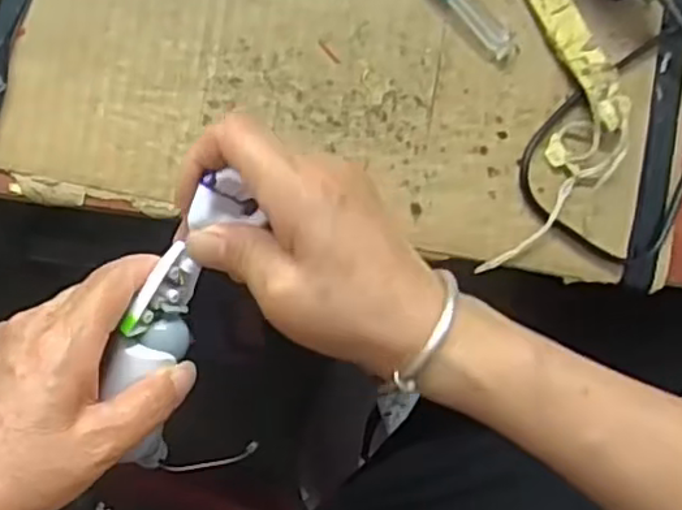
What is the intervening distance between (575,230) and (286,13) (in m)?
0.176

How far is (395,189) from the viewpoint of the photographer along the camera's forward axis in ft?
1.274

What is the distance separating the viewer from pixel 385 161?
387 millimetres

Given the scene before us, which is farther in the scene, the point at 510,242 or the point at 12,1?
the point at 510,242

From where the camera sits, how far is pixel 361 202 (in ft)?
0.967

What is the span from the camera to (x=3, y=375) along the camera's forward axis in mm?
273

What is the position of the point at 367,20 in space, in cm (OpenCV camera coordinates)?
(0.9, -11.0, 39.0)

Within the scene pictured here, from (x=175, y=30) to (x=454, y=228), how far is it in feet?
0.529

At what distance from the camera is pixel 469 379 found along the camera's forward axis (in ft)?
0.945

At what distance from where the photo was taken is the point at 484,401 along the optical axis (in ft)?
0.946

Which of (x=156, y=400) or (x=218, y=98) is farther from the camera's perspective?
(x=218, y=98)

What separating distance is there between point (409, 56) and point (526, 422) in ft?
0.621

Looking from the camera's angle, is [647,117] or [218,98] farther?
[647,117]

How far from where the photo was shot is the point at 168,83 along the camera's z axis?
354 millimetres

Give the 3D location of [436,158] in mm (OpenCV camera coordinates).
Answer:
(43, -45, 396)

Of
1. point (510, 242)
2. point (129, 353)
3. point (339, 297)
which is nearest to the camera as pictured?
point (339, 297)

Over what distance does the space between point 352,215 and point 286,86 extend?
112 millimetres

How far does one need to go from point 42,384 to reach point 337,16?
0.734ft

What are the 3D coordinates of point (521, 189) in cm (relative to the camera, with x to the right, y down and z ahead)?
(8.4, -3.0, 40.6)

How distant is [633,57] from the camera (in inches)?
16.88

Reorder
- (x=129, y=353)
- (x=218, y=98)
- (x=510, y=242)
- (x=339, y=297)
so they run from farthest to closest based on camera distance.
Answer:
(x=510, y=242) → (x=218, y=98) → (x=129, y=353) → (x=339, y=297)

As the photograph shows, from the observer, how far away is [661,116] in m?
0.436

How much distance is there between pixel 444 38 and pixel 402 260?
0.488 feet
